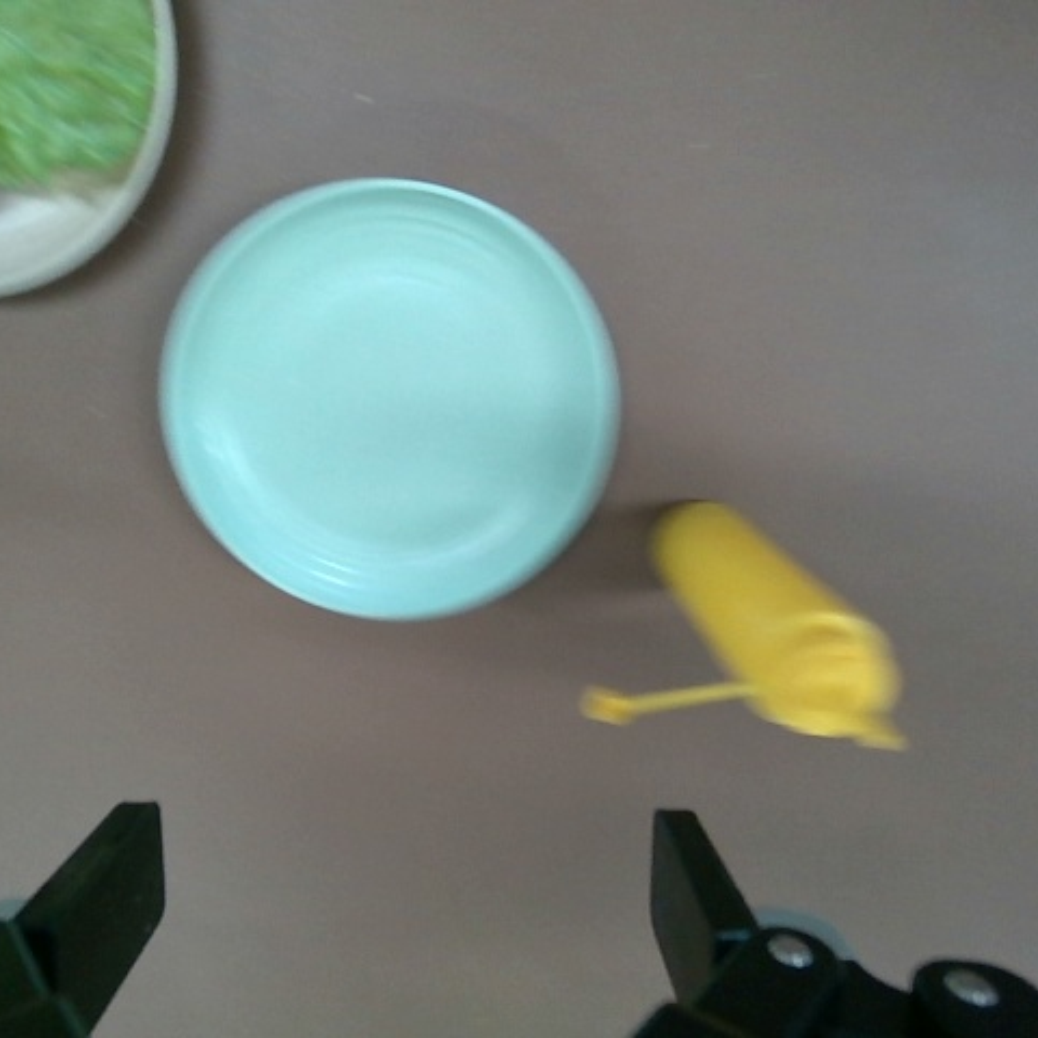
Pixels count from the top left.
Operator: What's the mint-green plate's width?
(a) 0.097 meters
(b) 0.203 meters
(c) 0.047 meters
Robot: b
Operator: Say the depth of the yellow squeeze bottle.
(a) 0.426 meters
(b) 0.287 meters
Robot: b
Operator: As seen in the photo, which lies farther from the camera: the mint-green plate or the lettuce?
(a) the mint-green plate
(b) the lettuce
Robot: a
